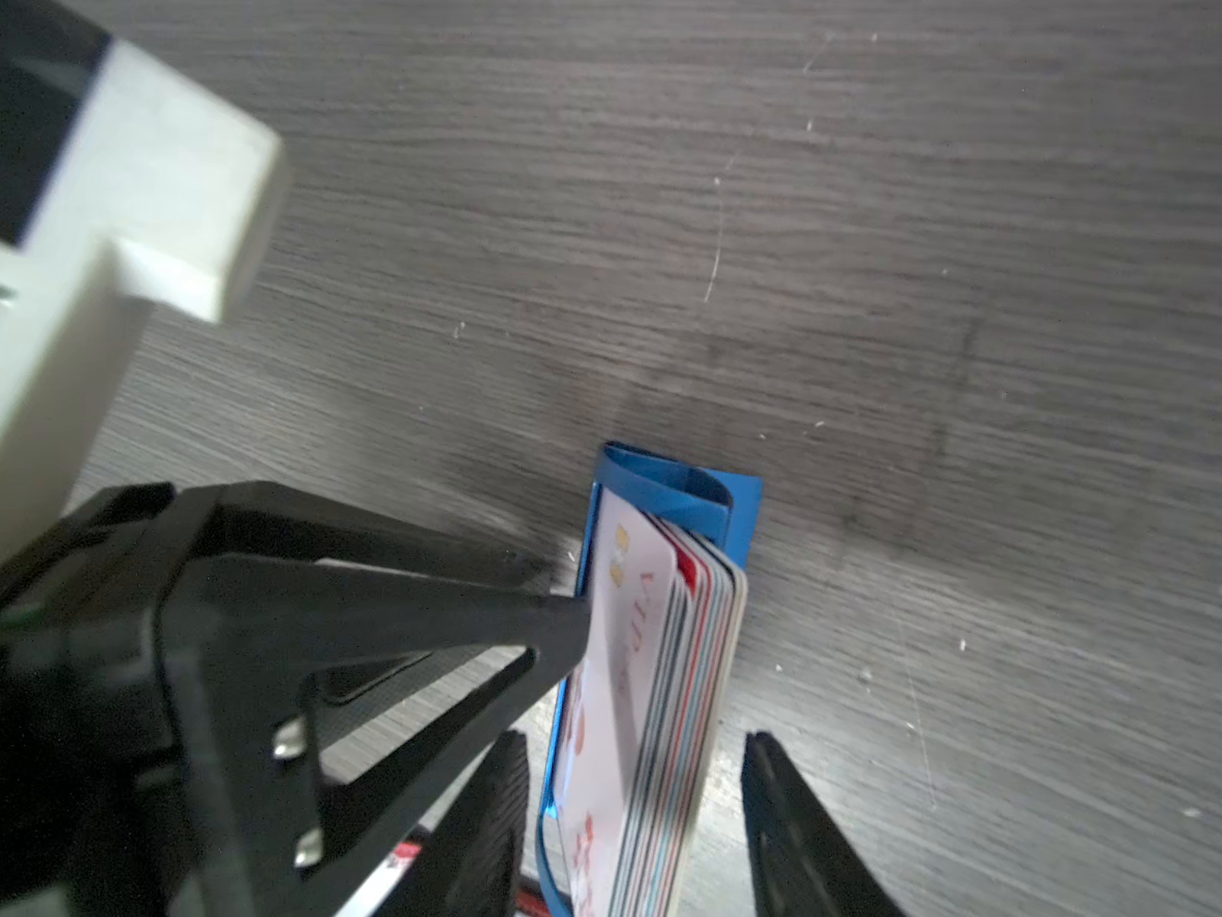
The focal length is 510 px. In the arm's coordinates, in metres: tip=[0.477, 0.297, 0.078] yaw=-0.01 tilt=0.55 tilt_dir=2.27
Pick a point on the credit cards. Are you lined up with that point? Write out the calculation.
Credit cards: at (670, 675)
Going straight down, the gripper lands at: (708, 640)
Offset right in the picture ≈ 0.006 m, after correcting for the viewing angle (in raw pixels, the point is left of the landing spot)
Offset up in the picture ≈ 0.015 m, after correcting for the viewing angle (in raw pixels, the point is below the landing spot)
Picture right, in the arm's axes = (cos(yaw), sin(yaw)) = (cos(-0.01), sin(-0.01)) = (1.000, -0.010)
Picture up, in the arm's axes = (-sin(yaw), cos(yaw)) = (0.010, 1.000)
Move = offset right × picture right + offset up × picture up = 0.006 × (1.000, -0.010) + 0.015 × (0.010, 1.000) = (0.006, 0.015) m
Target = tip + move = (0.477, 0.297) + (0.006, 0.015) = (0.483, 0.312) m
Distance to move = √(0.006² + 0.015²) = 0.016 m
Lined up (within 0.02 m)? 0.016 < 0.02, so yes
